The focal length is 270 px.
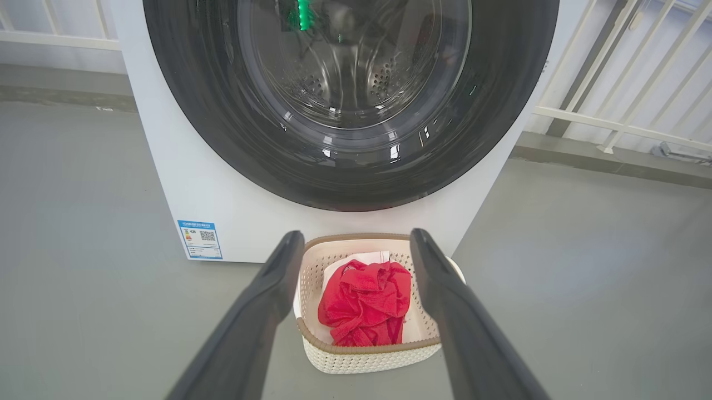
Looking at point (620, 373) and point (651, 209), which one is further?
point (651, 209)

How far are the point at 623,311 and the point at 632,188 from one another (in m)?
1.028

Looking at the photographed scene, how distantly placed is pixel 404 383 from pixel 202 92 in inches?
21.50

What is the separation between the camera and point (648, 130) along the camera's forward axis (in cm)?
129.0

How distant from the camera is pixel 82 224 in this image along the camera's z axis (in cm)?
54.6

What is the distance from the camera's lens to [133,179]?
26.63 inches

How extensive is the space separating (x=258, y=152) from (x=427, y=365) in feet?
1.557

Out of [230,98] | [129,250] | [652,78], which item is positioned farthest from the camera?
[652,78]

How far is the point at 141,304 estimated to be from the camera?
1.510 feet

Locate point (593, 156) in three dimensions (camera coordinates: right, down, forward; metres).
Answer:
(1.207, -0.282, 1.331)

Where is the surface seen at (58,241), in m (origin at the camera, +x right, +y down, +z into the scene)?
(-0.588, 0.060, 0.503)

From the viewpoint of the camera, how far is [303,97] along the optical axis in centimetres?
41.1

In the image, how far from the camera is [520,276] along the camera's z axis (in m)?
0.732

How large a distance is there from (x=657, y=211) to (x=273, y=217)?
180.0 cm

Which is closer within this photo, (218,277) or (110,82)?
(218,277)

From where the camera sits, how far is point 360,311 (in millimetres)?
439

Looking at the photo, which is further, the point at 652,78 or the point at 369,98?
the point at 652,78

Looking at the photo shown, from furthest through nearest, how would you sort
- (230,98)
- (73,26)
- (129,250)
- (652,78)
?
(652,78), (73,26), (129,250), (230,98)

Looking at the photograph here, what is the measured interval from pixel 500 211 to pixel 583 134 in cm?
85.2

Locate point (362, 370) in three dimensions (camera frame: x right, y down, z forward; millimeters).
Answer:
(11, 269, 450)

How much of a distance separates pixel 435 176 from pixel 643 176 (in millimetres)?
1704

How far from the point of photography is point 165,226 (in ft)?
1.938

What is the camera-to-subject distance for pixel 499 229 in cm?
88.3
